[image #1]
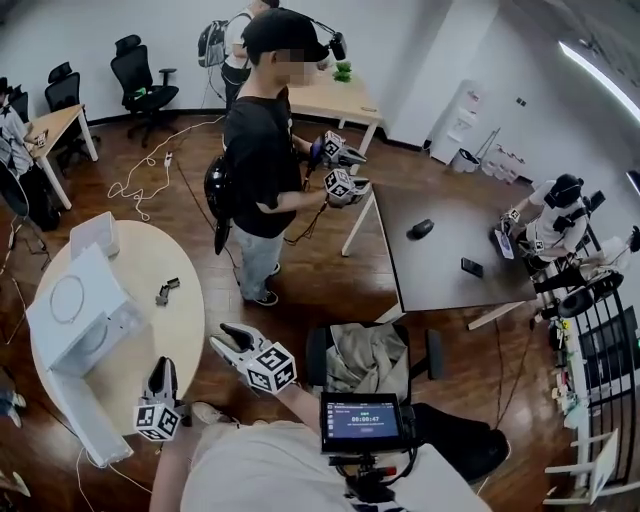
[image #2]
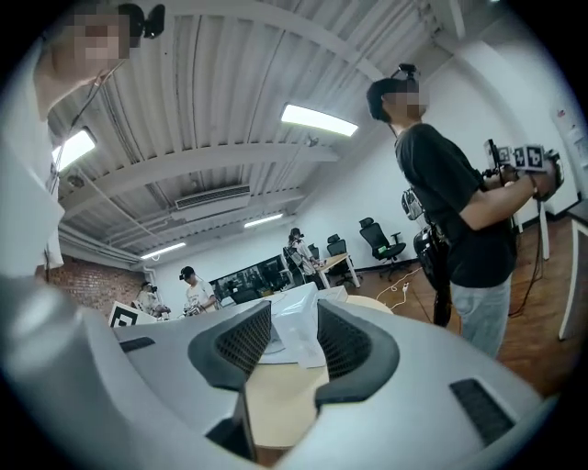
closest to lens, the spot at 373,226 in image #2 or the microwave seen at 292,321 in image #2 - the microwave seen at 292,321 in image #2
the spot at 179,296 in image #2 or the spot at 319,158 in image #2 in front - the spot at 319,158 in image #2
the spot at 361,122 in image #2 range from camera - 214 cm
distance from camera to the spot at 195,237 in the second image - 369 cm
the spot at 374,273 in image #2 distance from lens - 279 cm
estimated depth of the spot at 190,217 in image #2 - 258 cm
